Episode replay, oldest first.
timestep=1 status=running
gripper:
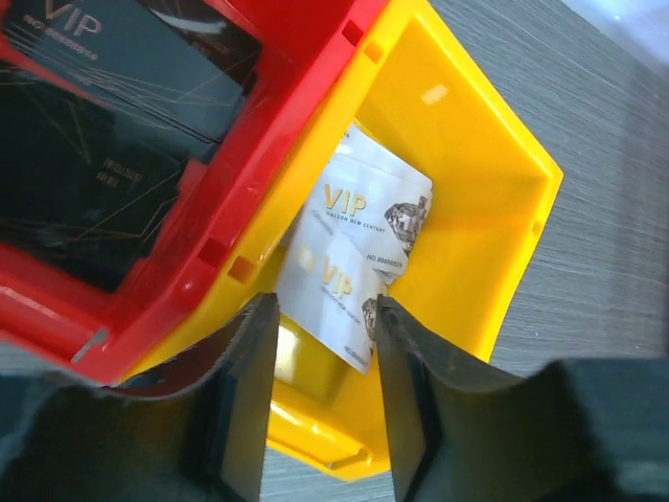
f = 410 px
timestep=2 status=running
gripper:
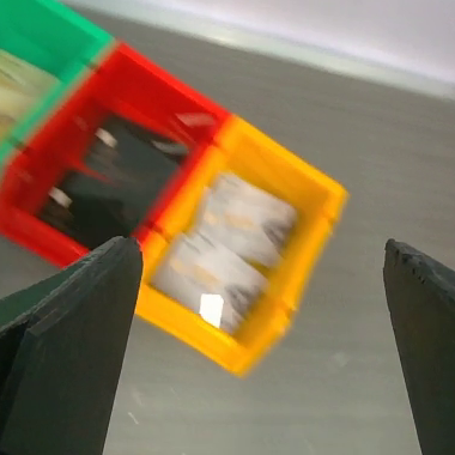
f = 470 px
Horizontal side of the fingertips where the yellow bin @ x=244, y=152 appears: left
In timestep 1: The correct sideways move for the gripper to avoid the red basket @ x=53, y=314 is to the right.
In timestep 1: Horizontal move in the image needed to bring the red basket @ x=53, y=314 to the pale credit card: right.
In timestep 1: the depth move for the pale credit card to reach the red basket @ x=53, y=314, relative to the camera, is closer
